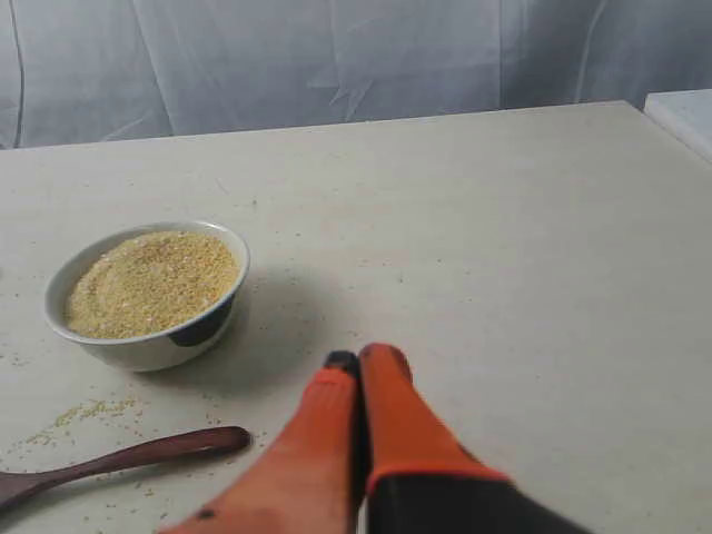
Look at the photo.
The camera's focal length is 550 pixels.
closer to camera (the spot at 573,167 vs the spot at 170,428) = spot at 170,428
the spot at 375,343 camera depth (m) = 0.36
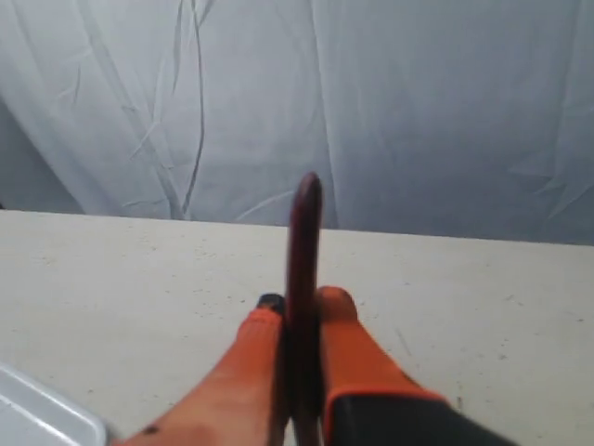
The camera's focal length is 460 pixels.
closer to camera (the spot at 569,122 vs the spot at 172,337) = spot at 172,337
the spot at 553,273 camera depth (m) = 0.38
